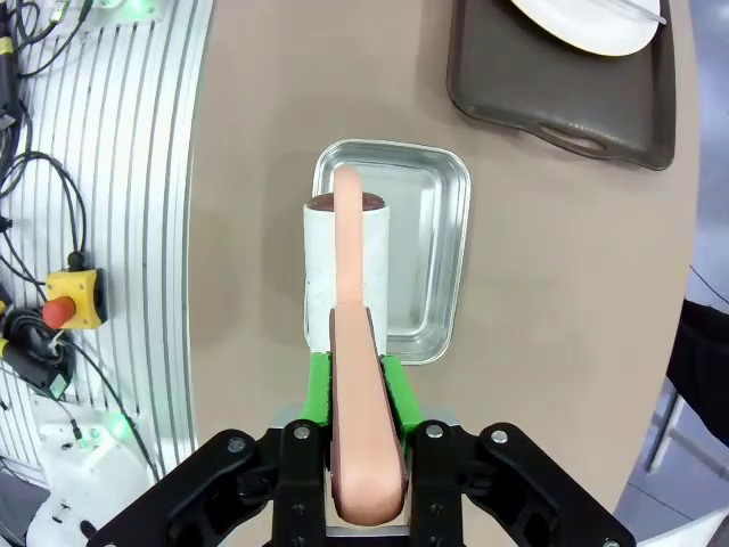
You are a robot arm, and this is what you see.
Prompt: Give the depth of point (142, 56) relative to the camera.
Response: About 45 cm.

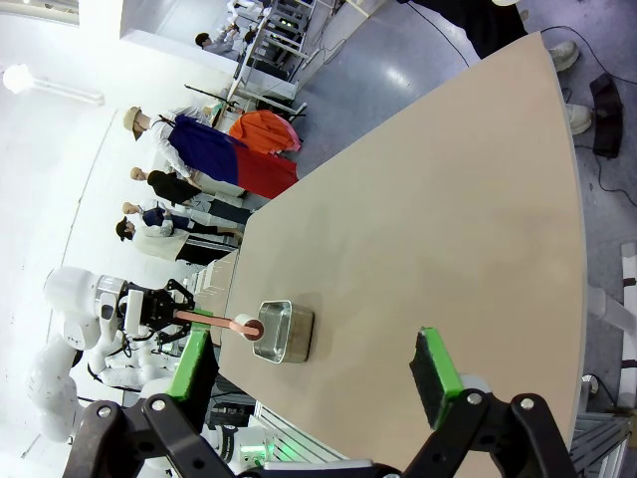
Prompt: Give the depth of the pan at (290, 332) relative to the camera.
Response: About 65 cm.

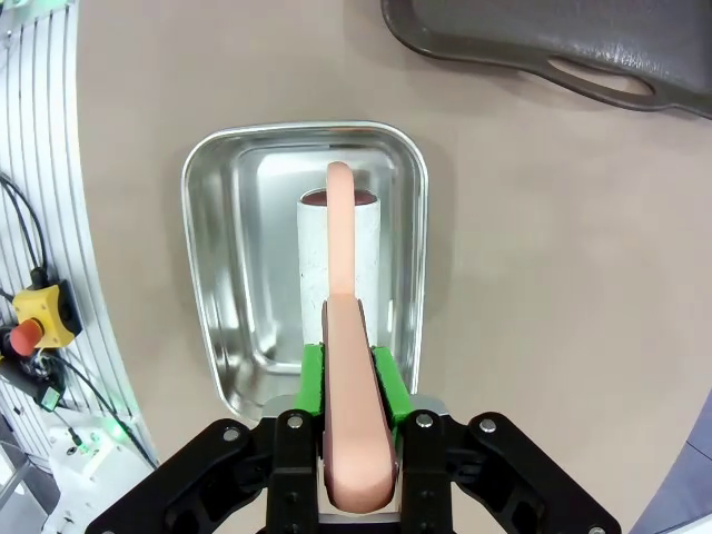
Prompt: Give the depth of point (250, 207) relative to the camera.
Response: About 25 cm.

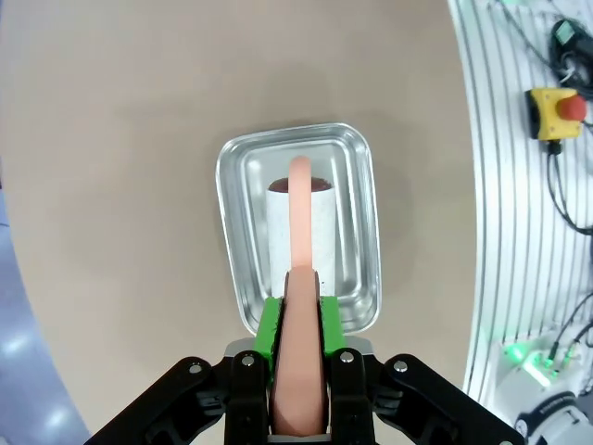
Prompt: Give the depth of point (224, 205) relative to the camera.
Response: About 27 cm.

